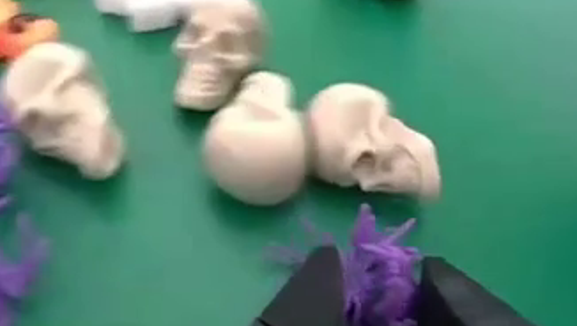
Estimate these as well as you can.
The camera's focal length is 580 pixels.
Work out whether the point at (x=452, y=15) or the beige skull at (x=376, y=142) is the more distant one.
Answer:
the point at (x=452, y=15)
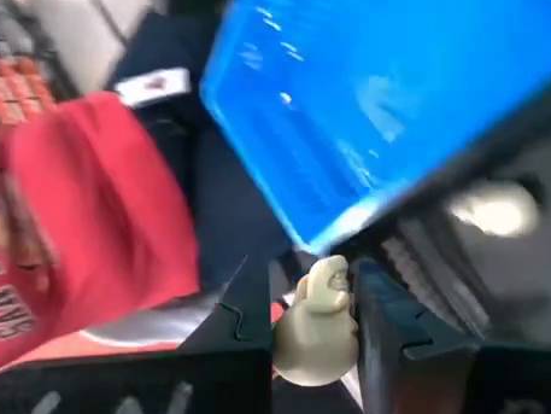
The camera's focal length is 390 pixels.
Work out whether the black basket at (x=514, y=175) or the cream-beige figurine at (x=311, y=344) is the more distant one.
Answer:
the black basket
